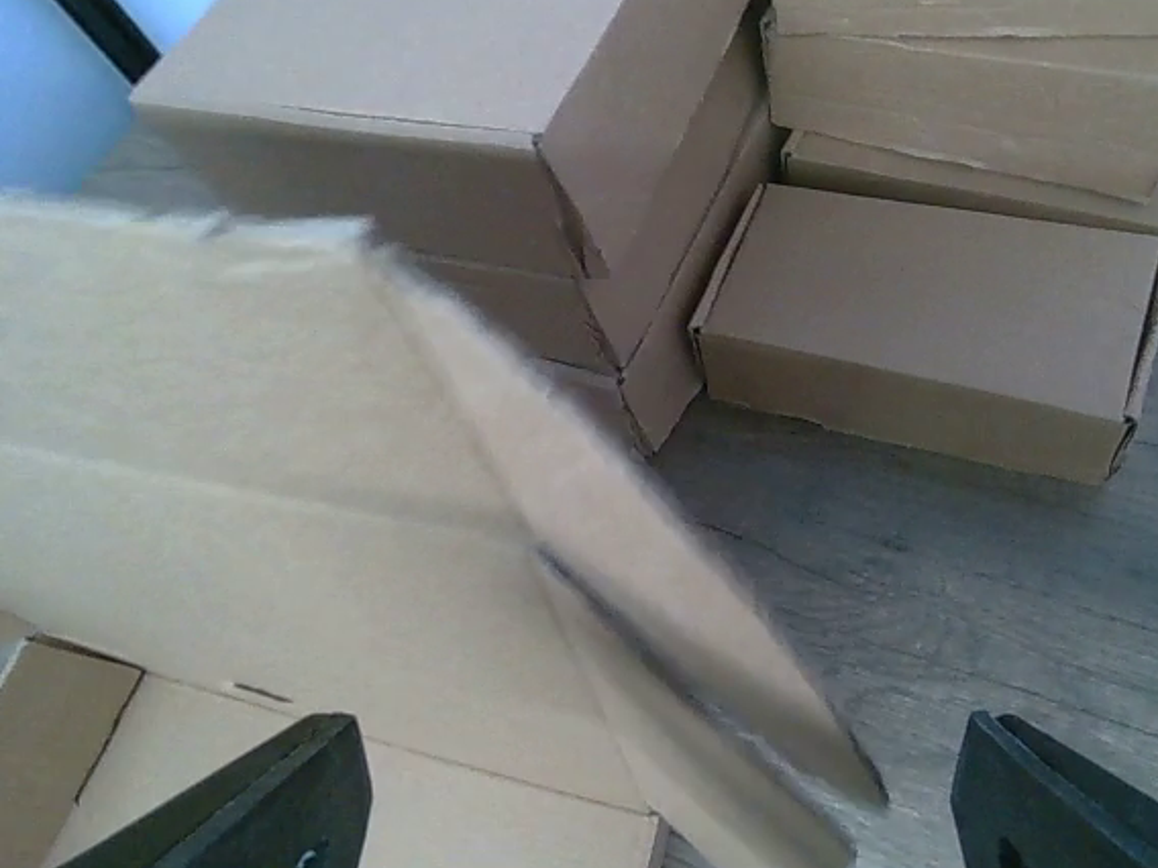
[request] Would tapping the box seen at (981, 337) from the left move it closer to the middle of the image?
[reply] No
[request] Would the horizontal pixel coordinate of the centre be smaller than that of the box seen at (981, 337)?
[reply] Yes
